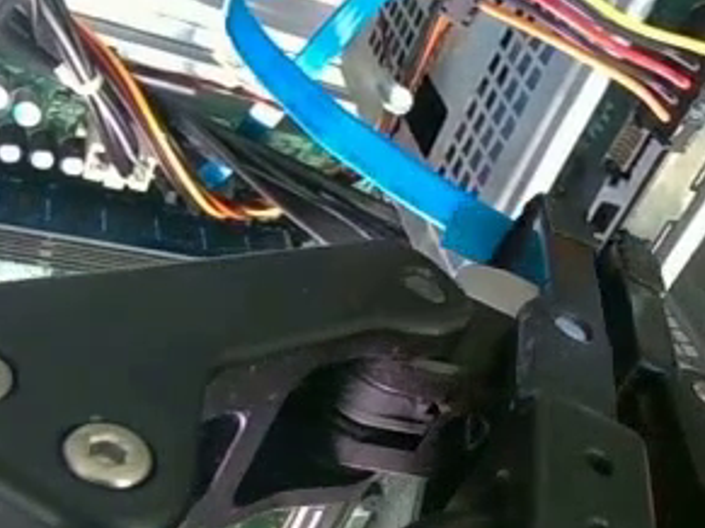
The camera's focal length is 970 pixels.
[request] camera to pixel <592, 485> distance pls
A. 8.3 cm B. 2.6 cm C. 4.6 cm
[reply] A
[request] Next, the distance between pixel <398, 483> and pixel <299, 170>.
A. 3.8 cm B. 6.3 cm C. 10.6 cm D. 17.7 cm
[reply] D
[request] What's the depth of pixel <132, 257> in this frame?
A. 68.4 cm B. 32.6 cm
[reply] B
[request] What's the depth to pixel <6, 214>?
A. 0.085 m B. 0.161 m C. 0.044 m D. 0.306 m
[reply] D
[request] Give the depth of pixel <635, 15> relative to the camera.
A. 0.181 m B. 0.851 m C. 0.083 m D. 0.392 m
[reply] A
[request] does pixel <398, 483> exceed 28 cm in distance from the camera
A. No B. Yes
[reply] A
